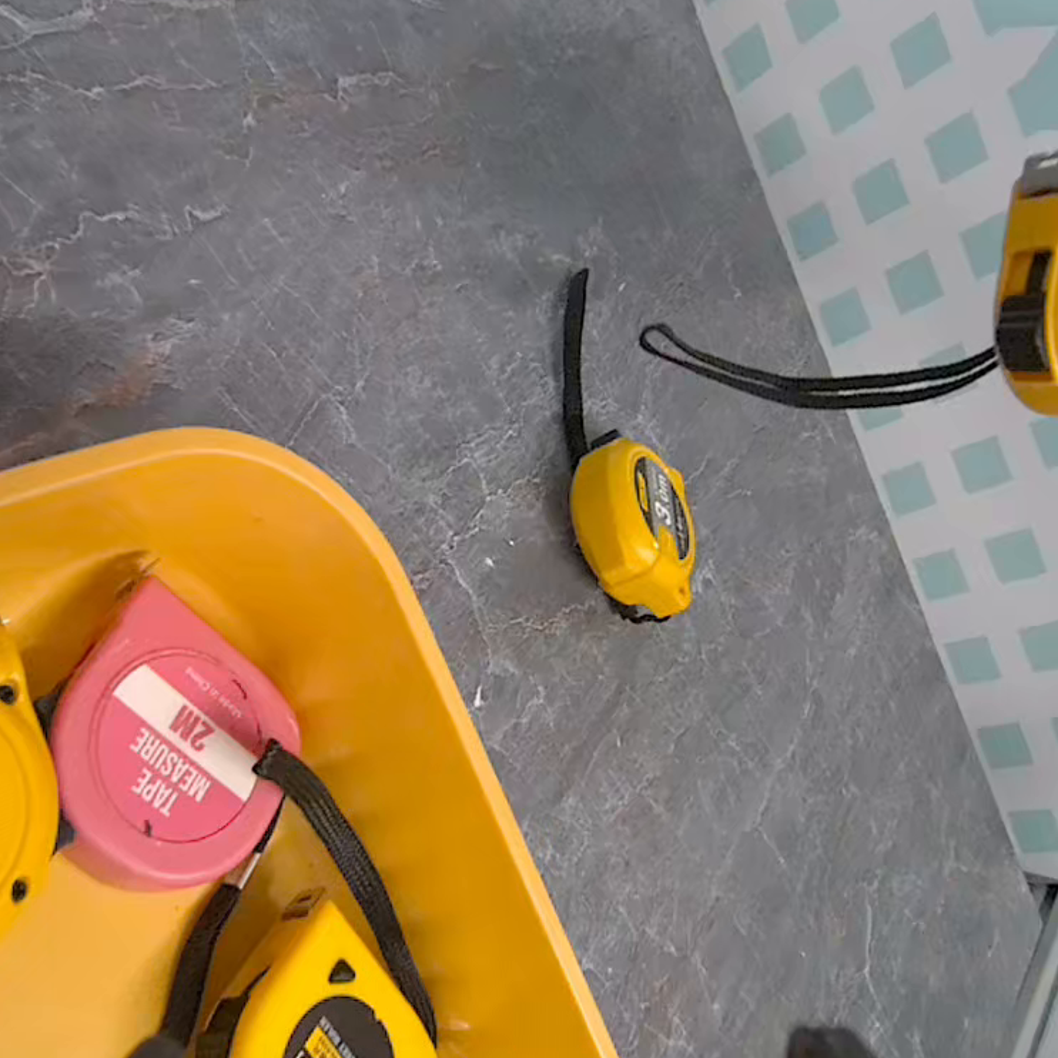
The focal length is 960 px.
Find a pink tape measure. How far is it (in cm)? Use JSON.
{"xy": [168, 713], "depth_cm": 22.5}
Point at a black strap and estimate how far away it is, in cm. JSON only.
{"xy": [283, 767], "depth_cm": 22.7}
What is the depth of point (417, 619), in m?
0.229
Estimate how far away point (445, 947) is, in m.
0.253
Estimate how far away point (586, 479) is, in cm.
36.8
